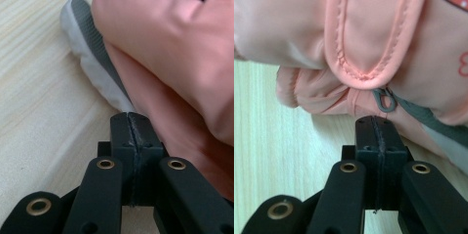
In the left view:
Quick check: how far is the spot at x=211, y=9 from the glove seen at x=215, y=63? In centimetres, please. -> 2.7 cm
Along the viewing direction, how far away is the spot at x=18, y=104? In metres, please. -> 0.128 m
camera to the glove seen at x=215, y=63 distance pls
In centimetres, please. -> 10.1 cm
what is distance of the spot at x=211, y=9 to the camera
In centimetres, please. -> 10.2 cm
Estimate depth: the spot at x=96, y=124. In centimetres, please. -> 13.1 cm
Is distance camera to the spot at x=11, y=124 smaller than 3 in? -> Nope
